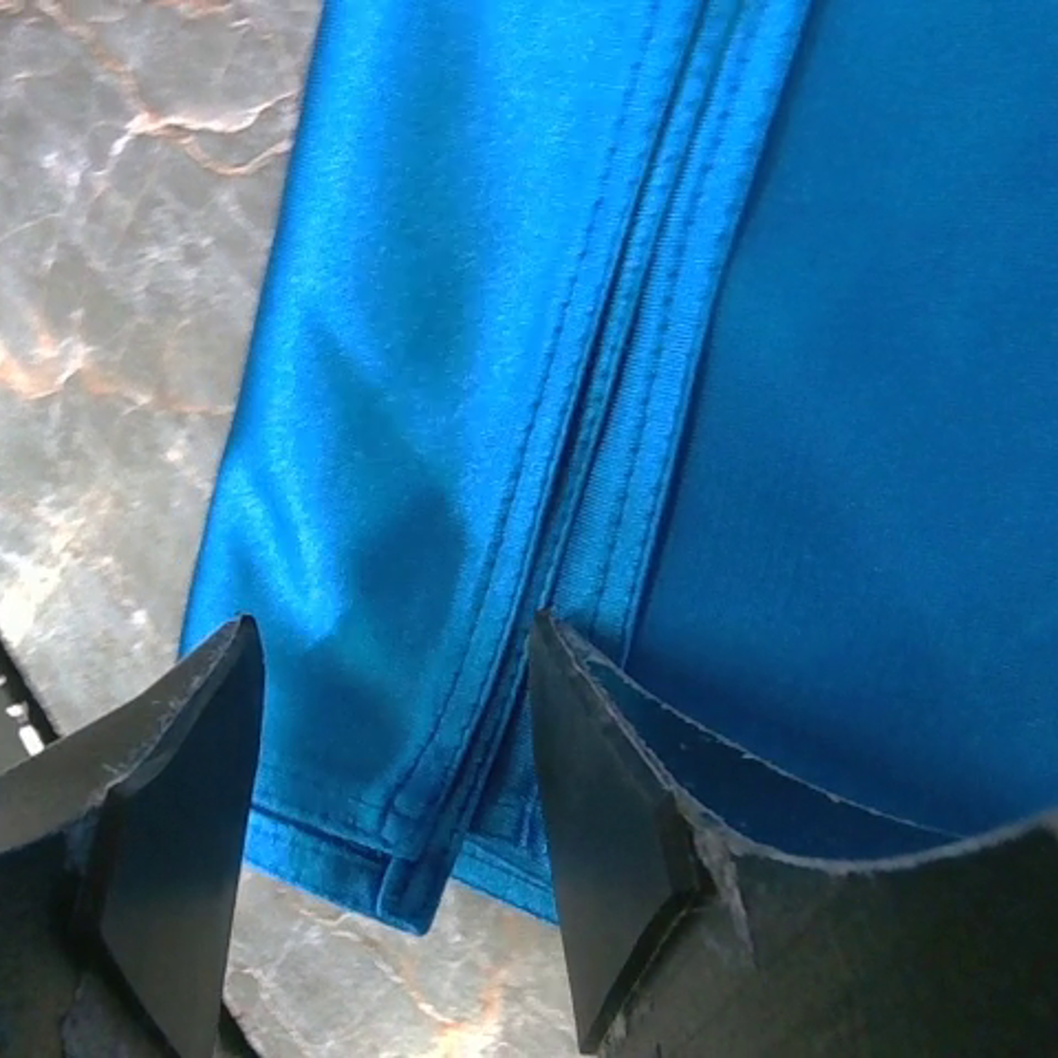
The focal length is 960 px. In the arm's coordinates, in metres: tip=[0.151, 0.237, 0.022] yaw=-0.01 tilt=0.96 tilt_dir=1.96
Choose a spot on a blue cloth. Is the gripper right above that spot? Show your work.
Blue cloth: pixel (796, 353)
Where the gripper would land: (416, 634)
Error right in the picture ≈ 0.057 m
Error up in the picture ≈ 0.042 m
Picture right, in the arm's axes = (cos(yaw), sin(yaw)) = (cos(-0.01), sin(-0.01)) = (1.000, -0.010)
Picture up, in the arm's axes = (-sin(yaw), cos(yaw)) = (0.010, 1.000)
Move = error right × picture right + error up × picture up = 0.057 × (1.000, -0.010) + 0.042 × (0.010, 1.000) = (0.057, 0.041) m
Goal = tip + move = (0.151, 0.237) + (0.057, 0.041) = (0.208, 0.278) m
Length of the move = √(0.057² + 0.041²) = 0.070 m
Lined up (within 0.02 m)? 0.070 ≥ 0.02, so no
